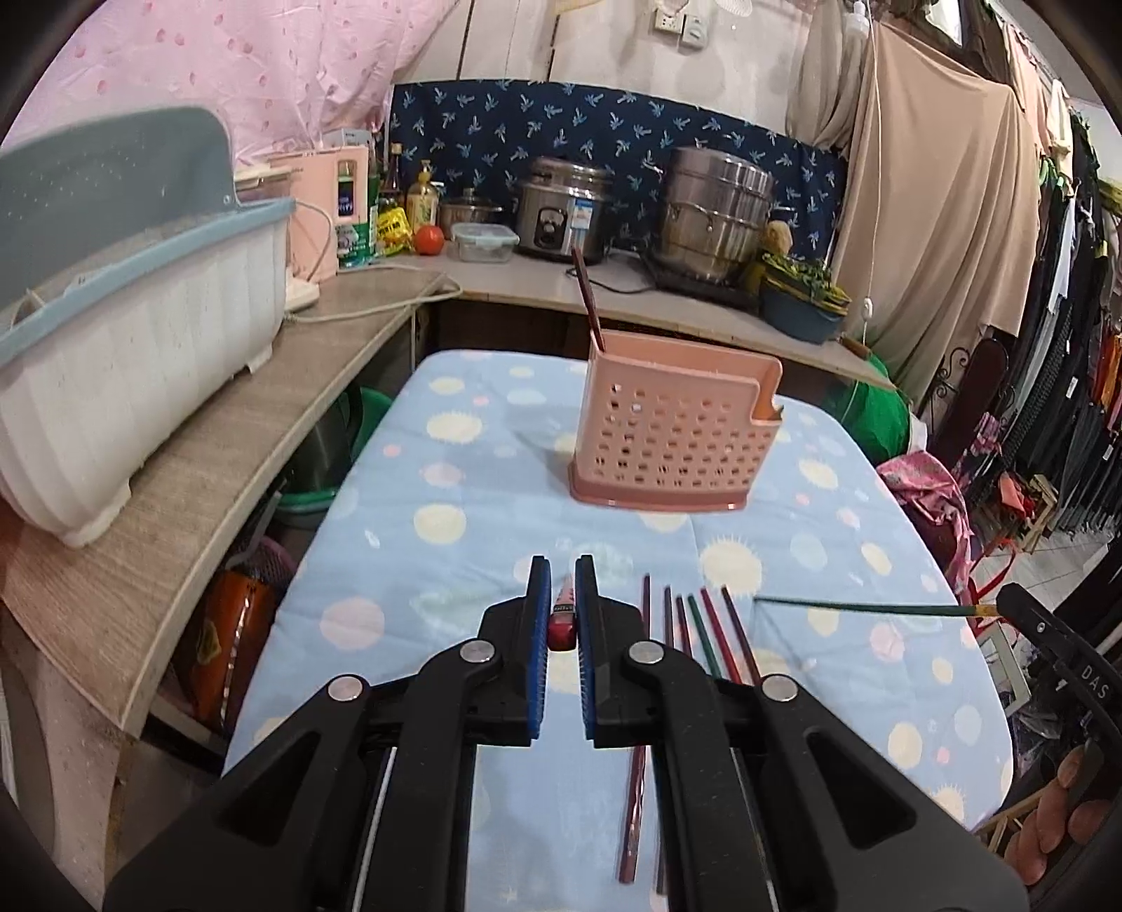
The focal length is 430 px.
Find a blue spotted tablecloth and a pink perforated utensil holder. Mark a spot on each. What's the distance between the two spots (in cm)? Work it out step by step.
Blue spotted tablecloth: at (456, 520), depth ≈ 35.7 cm
Pink perforated utensil holder: at (670, 439), depth ≈ 35.6 cm
Difference across the image ≈ 19.4 cm
Depth difference = 35.7 - 35.6 = 0.1 cm
Straight-line distance = sqrt(difference across the image^2 + depth difference^2) = sqrt(19.4^2 + 0.1^2) = 19.4 cm
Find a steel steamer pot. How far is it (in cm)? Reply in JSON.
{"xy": [716, 211], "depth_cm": 81.8}
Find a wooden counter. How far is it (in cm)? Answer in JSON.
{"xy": [211, 450], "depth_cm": 27.6}
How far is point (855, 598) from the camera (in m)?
0.331
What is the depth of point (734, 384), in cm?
32.1
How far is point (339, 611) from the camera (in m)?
0.267
